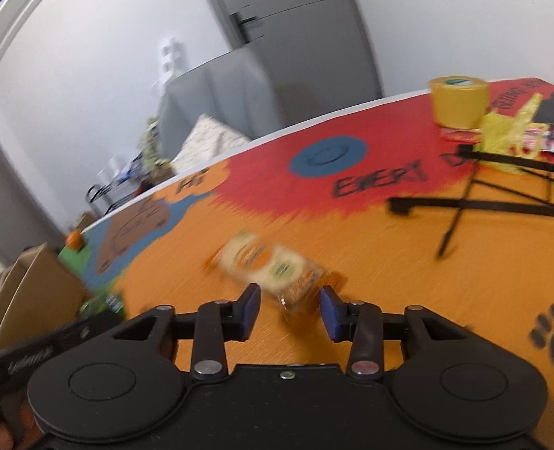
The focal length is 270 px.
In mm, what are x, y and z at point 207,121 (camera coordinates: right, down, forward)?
(-249, -367, 884)

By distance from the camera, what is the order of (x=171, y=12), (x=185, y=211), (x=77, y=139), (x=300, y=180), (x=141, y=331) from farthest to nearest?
(x=77, y=139) → (x=171, y=12) → (x=185, y=211) → (x=300, y=180) → (x=141, y=331)

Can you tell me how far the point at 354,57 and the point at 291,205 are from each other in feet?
5.663

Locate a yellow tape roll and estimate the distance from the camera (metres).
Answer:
[459, 101], 0.226 metres

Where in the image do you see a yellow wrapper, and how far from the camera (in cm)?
[509, 137], 17.0 cm

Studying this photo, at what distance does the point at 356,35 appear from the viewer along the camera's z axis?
4.546 ft

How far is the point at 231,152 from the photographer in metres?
0.436

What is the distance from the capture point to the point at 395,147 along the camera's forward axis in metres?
0.268

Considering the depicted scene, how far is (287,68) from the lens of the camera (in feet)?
5.105

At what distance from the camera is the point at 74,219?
2253mm

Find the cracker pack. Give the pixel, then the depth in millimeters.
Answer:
[272,269], 151 millimeters

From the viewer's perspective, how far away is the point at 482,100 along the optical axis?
8.38 inches

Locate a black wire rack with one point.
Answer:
(494,202)

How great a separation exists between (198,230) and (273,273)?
6.76 inches

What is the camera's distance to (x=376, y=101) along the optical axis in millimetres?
384

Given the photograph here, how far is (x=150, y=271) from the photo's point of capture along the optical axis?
276 millimetres

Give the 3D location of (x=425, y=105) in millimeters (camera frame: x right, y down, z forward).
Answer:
(215, -176, 320)

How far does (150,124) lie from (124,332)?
161.7 centimetres

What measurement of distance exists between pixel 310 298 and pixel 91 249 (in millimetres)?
451

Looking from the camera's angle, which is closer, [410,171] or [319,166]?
[410,171]

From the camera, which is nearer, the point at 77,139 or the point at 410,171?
the point at 410,171
